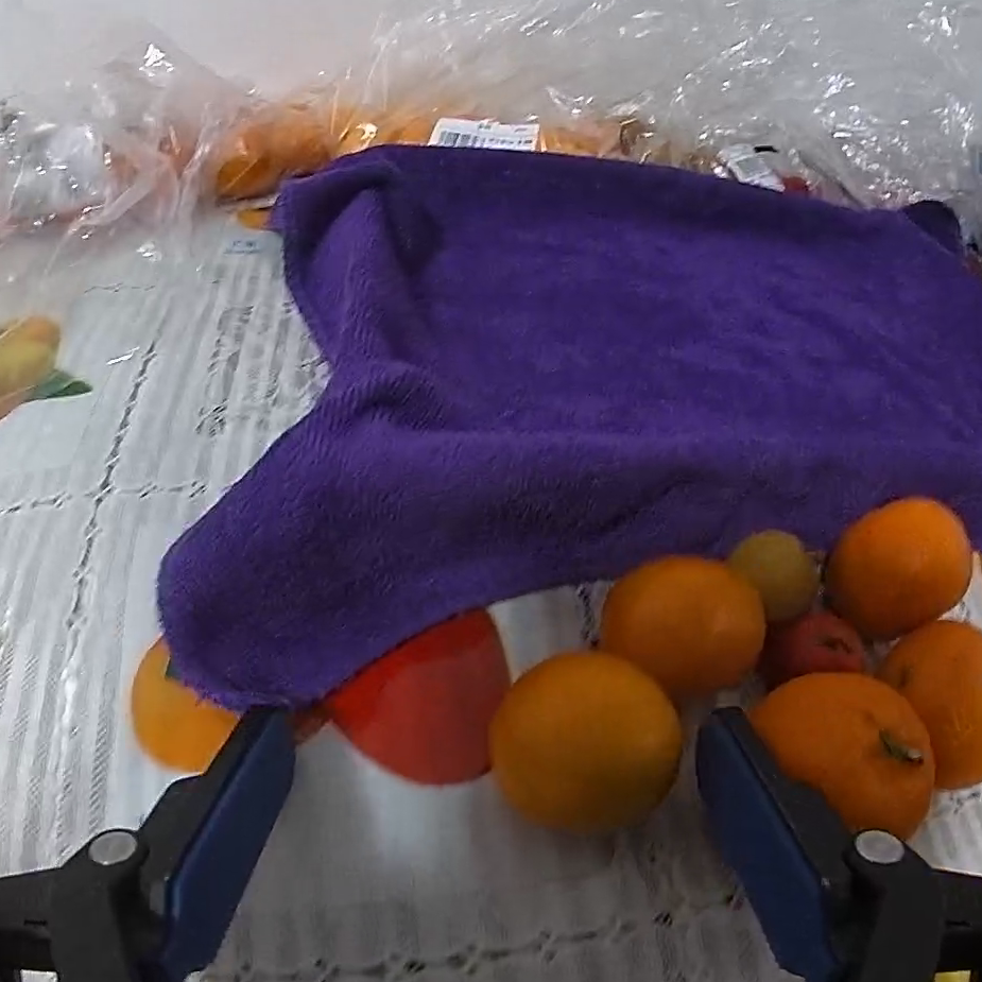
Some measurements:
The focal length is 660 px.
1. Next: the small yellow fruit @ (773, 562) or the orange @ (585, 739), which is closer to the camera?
The orange.
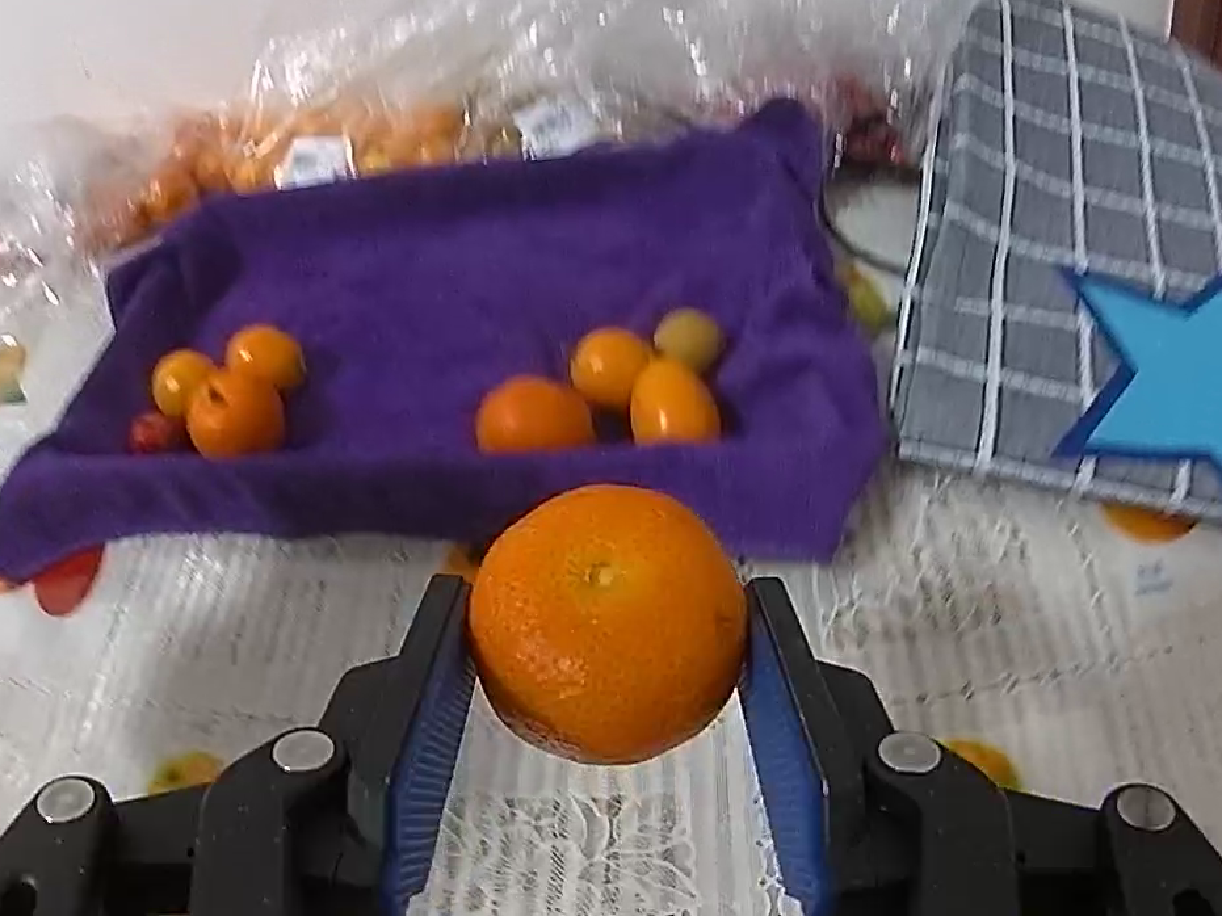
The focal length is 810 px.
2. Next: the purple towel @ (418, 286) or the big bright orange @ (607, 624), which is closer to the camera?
The big bright orange.
